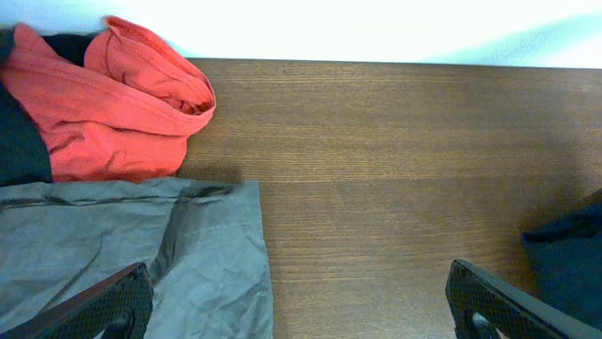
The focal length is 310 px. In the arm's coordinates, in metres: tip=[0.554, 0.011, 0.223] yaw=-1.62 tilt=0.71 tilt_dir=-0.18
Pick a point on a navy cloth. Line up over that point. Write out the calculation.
Navy cloth: pixel (562, 246)
Going straight down, the gripper lands at: (274, 257)
Error right in the picture ≈ 0.313 m
Error up in the picture ≈ 0.011 m
Picture right, in the arm's axes = (cos(yaw), sin(yaw)) = (cos(-1.62), sin(-1.62)) = (-0.049, -0.999)
Picture up, in the arm's axes = (-sin(yaw), cos(yaw)) = (0.999, -0.049)
Move = error right · picture right + error up · picture up = 0.313 · (-0.049, -0.999) + 0.011 · (0.999, -0.049) = (-0.004, -0.313) m
Goal = tip + move = (0.554, 0.011) + (-0.004, -0.313) = (0.550, -0.302) m
Distance to move = √((-0.004)² + (-0.313)²) = 0.313 m
Lined up already (within 0.02 m)? 0.313 ≥ 0.02, so no
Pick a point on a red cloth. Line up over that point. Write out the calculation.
Red cloth: pixel (118, 109)
Going straight down, the gripper lands at: (274, 257)
Error right in the picture ≈ -0.157 m
Error up in the picture ≈ 0.137 m
Picture right, in the arm's axes = (cos(yaw), sin(yaw)) = (cos(-1.62), sin(-1.62)) = (-0.049, -0.999)
Picture up, in the arm's axes = (-sin(yaw), cos(yaw)) = (0.999, -0.049)
Move = error right · picture right + error up · picture up = -0.157 · (-0.049, -0.999) + 0.137 · (0.999, -0.049) = (0.145, 0.150) m
Goal = tip + move = (0.554, 0.011) + (0.145, 0.150) = (0.699, 0.161) m
Distance to move = √(0.145² + 0.150²) = 0.209 m
Lined up already (within 0.02 m)? 0.209 ≥ 0.02, so no
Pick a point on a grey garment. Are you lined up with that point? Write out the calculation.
Grey garment: pixel (82, 229)
Going straight down, the gripper lands at: (274, 257)
Error right in the picture ≈ -0.167 m
Error up in the picture ≈ 0.023 m
Picture right, in the arm's axes = (cos(yaw), sin(yaw)) = (cos(-1.62), sin(-1.62)) = (-0.049, -0.999)
Picture up, in the arm's axes = (-sin(yaw), cos(yaw)) = (0.999, -0.049)
Move = error right · picture right + error up · picture up = -0.167 · (-0.049, -0.999) + 0.023 · (0.999, -0.049) = (0.031, 0.166) m
Goal = tip + move = (0.554, 0.011) + (0.031, 0.166) = (0.585, 0.177) m
Distance to move = √(0.031² + 0.166²) = 0.169 m
Lined up (within 0.02 m)? 0.169 ≥ 0.02, so no
